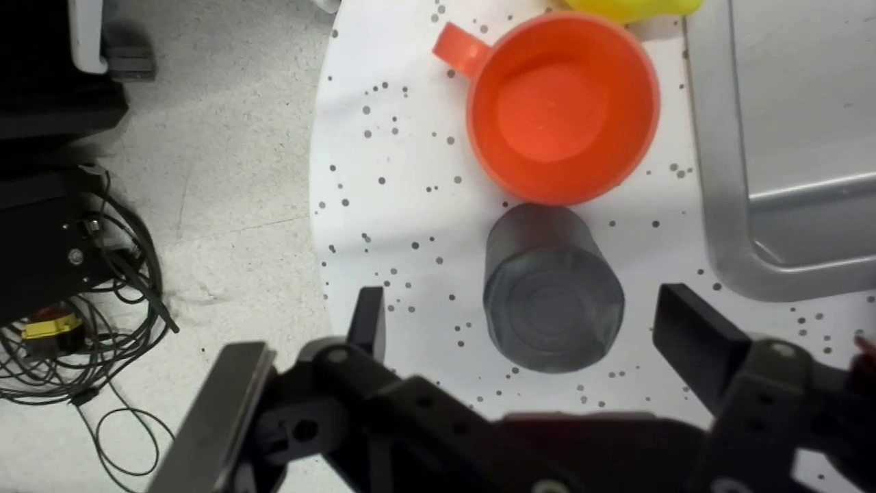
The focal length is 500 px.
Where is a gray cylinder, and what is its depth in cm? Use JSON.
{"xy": [551, 286], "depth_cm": 14.6}
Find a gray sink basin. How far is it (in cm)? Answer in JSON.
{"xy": [780, 52], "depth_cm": 23.0}
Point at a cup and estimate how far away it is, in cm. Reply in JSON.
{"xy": [564, 94], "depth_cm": 18.6}
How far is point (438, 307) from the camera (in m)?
0.225
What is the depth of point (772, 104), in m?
0.236
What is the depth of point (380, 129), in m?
0.205
